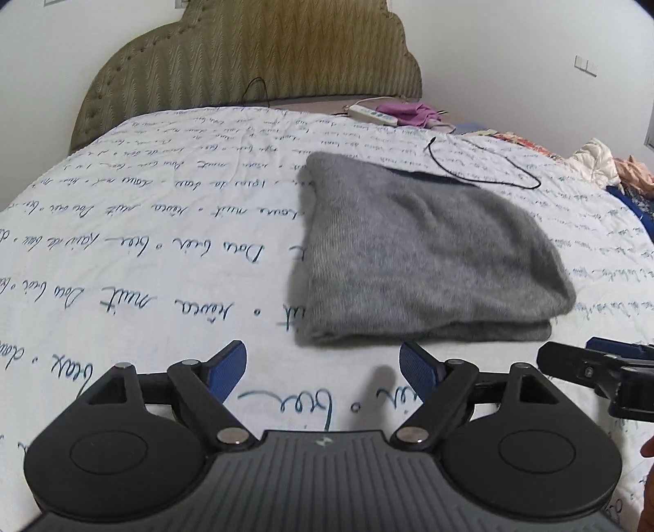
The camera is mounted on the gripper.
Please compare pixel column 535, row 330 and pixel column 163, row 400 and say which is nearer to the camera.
pixel column 163, row 400
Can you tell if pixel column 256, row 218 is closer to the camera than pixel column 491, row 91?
yes
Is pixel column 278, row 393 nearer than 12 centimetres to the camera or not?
no
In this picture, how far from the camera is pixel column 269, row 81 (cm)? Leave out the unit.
102.7
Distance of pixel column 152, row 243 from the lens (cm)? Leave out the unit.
24.4
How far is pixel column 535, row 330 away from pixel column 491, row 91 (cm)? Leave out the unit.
217.9
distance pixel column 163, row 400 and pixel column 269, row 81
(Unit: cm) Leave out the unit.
124.4
